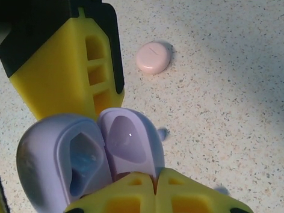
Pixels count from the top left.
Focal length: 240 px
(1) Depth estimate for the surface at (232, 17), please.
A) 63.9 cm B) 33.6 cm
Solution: B)
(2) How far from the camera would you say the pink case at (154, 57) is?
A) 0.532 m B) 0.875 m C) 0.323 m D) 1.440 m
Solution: C)
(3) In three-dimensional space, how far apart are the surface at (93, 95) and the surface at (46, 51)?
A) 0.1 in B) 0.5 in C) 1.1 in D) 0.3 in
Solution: C)
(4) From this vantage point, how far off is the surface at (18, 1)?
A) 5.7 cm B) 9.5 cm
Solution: B)
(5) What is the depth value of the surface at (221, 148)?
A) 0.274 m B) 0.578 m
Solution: A)
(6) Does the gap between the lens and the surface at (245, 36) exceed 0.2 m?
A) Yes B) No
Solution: A)
